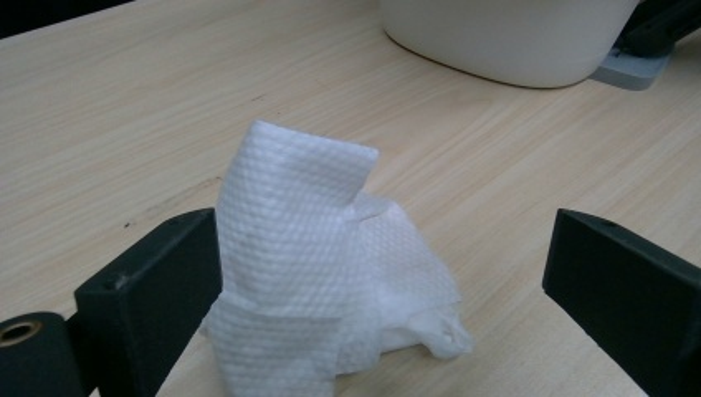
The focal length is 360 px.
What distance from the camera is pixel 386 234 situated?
0.173 m

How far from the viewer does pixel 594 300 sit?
0.080 metres

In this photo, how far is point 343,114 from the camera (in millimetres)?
241

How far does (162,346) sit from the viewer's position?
0.066 m

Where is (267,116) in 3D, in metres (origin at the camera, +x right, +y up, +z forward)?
(-0.057, 0.056, 0.244)

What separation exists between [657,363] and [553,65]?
0.214m

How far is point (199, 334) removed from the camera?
0.497 feet

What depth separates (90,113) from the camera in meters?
0.259

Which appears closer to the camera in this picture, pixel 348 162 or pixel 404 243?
pixel 348 162

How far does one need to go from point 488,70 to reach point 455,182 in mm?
102

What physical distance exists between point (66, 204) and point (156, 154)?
5.5 centimetres

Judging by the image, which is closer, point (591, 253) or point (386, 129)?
point (591, 253)

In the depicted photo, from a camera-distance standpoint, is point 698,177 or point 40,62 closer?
point 698,177

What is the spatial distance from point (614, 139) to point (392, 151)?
0.435 feet

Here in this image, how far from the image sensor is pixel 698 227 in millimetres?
172

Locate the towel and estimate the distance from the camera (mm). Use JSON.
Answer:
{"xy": [305, 248], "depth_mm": 125}

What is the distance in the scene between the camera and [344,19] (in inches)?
13.01

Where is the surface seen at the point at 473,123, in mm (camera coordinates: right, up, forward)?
(79, 48, 229)
